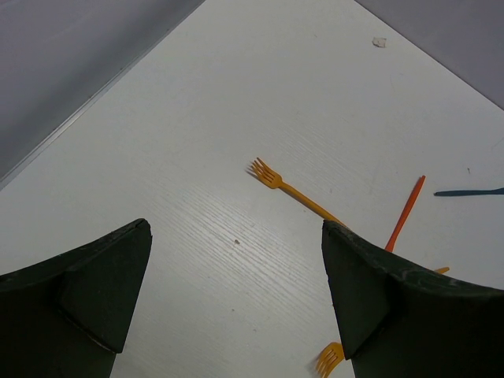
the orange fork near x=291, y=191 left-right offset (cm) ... right: 6.5
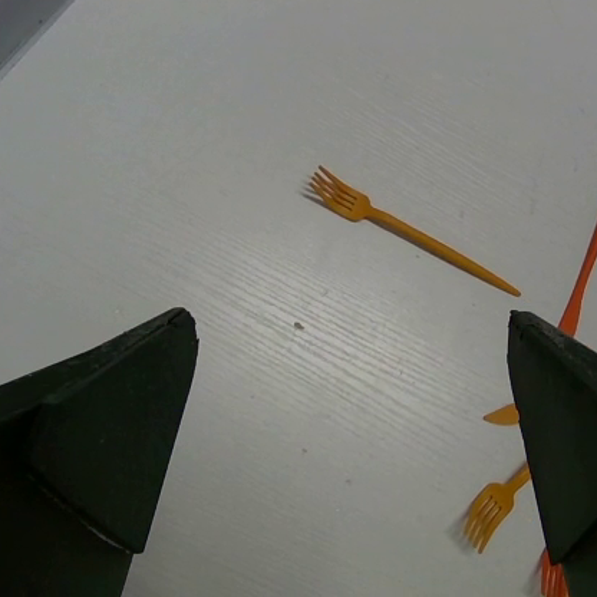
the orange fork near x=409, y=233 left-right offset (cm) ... right: 3.3
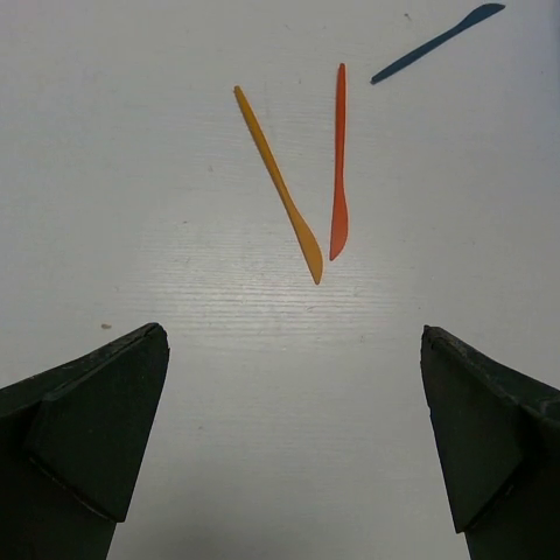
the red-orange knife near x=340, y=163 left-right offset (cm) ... right: 3.1
